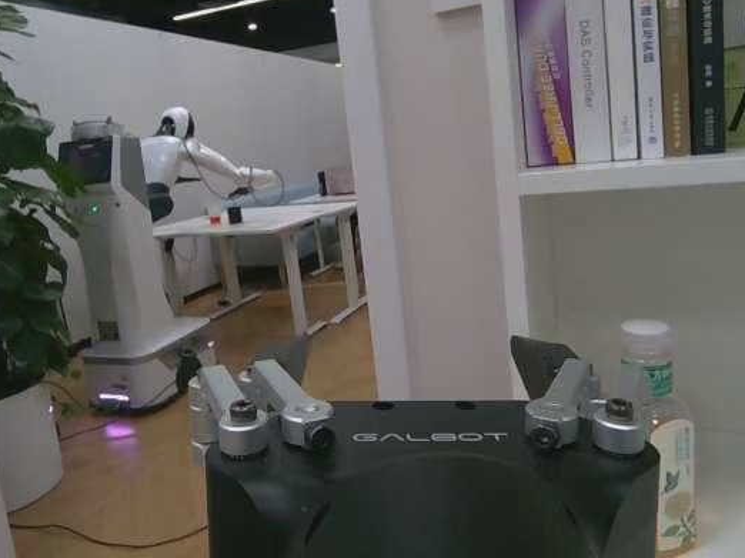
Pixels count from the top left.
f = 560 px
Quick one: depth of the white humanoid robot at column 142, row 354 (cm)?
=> 250.8 centimeters
